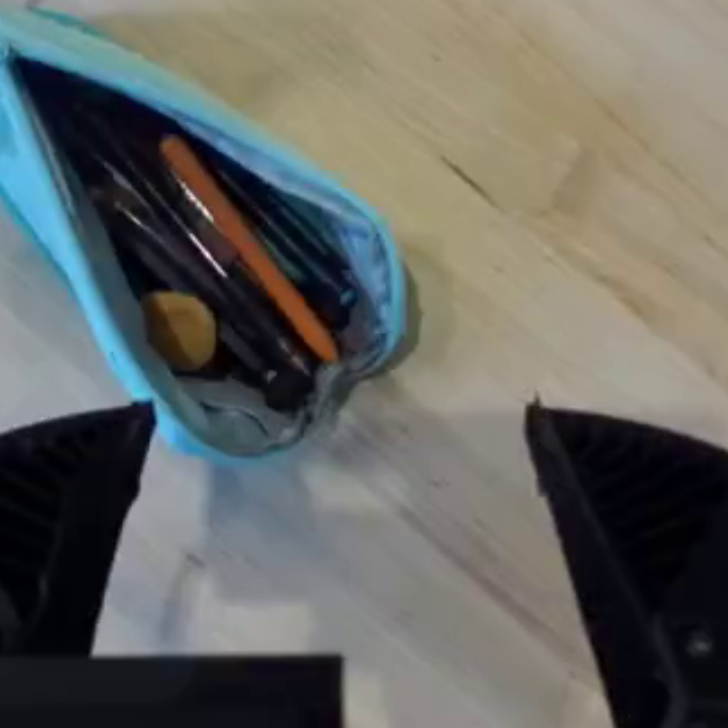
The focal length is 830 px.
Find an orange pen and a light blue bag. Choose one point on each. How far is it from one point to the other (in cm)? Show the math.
Orange pen: pixel (182, 159), depth ≈ 33.6 cm
Light blue bag: pixel (218, 425), depth ≈ 30.8 cm
Difference in the image plane ≈ 10.7 cm
Depth difference = 33.6 - 30.8 = 2.8 cm
Total distance = sqrt(difference in the image plane^2 + depth difference^2) = sqrt(10.7^2 + 2.8^2) = 11.1 cm
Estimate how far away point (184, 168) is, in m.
0.337
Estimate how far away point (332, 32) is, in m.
0.386
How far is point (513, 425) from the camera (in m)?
0.369
